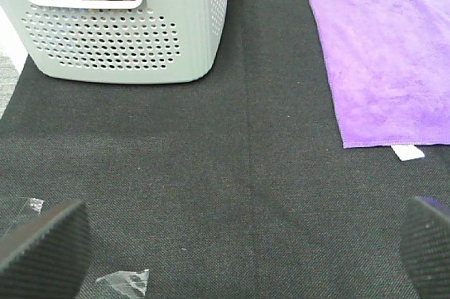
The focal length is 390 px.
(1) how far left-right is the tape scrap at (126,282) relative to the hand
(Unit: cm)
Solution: left by 10.6 cm
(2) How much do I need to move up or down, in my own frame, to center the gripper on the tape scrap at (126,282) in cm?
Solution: down by 18.8 cm
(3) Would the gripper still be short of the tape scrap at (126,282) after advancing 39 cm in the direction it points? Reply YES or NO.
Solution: NO
